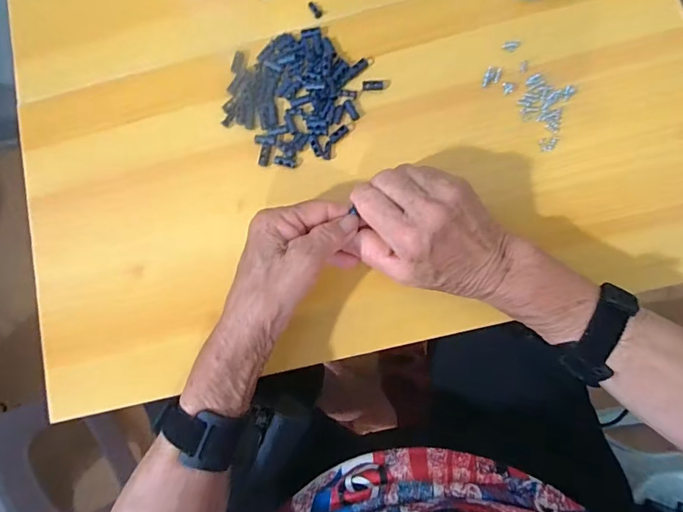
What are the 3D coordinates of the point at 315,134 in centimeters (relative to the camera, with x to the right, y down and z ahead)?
(-2.2, -10.4, 36.7)

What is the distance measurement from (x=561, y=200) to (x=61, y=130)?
433 mm

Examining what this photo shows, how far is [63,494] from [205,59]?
2.030ft

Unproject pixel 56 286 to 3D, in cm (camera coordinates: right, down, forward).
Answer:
(-24.7, 2.6, 38.2)

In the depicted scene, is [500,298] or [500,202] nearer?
[500,298]

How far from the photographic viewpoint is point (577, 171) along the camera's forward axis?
1.113 feet

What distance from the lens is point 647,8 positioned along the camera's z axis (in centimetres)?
34.1

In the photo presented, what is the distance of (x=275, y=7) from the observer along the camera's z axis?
390 mm

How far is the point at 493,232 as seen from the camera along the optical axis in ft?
0.98

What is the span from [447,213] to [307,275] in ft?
0.33

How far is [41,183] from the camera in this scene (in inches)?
15.46

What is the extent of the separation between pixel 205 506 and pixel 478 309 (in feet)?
0.78

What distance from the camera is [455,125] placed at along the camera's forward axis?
0.35m

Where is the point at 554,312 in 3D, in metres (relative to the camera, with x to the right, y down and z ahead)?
(0.143, 0.037, 0.282)

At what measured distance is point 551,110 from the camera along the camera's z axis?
345 mm

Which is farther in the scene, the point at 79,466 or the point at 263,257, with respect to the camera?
the point at 79,466

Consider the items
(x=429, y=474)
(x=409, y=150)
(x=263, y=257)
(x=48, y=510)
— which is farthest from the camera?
(x=48, y=510)

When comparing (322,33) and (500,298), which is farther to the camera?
(322,33)

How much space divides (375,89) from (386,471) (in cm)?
31.3

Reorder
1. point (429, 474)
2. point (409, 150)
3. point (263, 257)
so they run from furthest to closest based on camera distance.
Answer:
point (409, 150)
point (429, 474)
point (263, 257)

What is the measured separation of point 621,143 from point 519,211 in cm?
10.0

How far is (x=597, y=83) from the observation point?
13.45 inches

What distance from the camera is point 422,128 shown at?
0.36 meters
